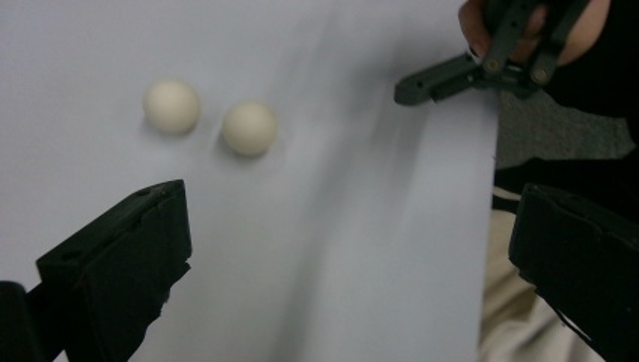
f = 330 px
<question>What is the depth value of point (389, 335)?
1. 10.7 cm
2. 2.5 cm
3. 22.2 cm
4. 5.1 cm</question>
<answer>3</answer>
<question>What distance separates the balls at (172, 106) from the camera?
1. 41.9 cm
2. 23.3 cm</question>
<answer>2</answer>
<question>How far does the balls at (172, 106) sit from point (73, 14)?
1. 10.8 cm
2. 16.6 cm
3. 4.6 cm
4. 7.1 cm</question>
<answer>2</answer>
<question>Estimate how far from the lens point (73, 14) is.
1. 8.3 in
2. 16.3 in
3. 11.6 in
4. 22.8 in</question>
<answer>3</answer>
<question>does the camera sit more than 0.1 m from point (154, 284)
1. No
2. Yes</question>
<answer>1</answer>
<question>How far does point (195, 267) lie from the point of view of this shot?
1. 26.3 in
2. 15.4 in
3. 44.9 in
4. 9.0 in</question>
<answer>4</answer>
